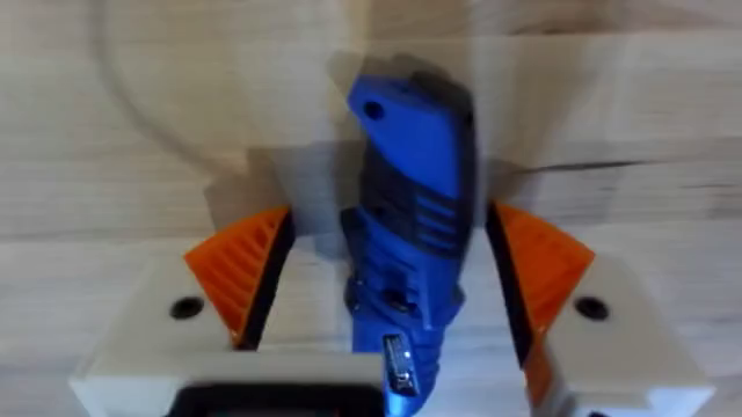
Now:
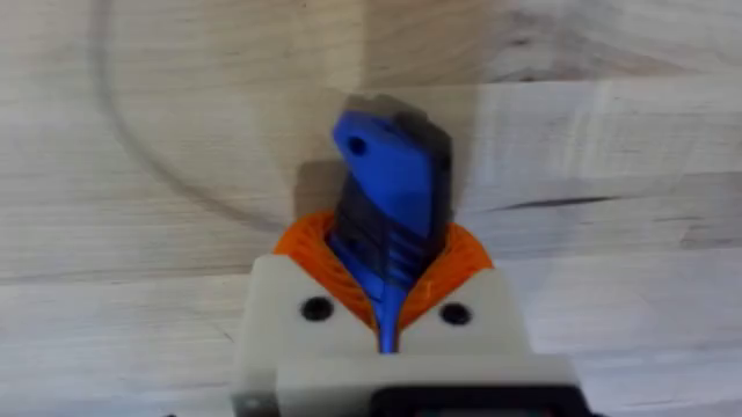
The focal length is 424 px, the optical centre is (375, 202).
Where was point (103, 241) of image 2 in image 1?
[104, 200]
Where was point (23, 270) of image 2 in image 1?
[25, 228]
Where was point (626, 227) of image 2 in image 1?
[649, 195]
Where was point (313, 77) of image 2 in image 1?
[321, 25]
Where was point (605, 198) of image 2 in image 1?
[629, 164]
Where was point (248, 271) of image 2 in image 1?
hidden
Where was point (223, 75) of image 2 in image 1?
[224, 22]
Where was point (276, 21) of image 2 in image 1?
out of view
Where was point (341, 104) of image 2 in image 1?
[351, 56]
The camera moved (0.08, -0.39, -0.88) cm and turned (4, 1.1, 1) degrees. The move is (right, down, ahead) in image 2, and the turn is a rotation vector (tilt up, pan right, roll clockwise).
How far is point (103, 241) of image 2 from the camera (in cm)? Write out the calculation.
Same point in image 1: (104, 200)
Lens distortion: small
Corrected for the turn = (104, 200) rotated by (-4, -1.1, -1) degrees = (92, 235)
Shift in x = 92 - 103 = -11 px
Pixels from centre = 92 - 375 = -283 px
Depth = (focal length × move right - pixels from centre × move ahead) / shift = (424 × 0.08 - (-283) × (-0.88)) / (-11) = (33.92 - 249.04) / (-11) = -215.12 / (-11) = 19.6 cm
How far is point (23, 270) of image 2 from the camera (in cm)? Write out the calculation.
Same point in image 1: (25, 228)
Lens distortion: small
Corrected for the turn = (25, 228) rotated by (-4, -1.1, -1) degrees = (9, 265)
Shift in x = 9 - 23 = -14 px
Pixels from centre = 9 - 375 = -366 px
Depth = (focal length × move right - pixels from centre × move ahead) / shift = (424 × 0.08 - (-366) × (-0.88)) / (-14) = (33.92 - 322.08) / (-14) = -288.16 / (-14) = 20.6 cm
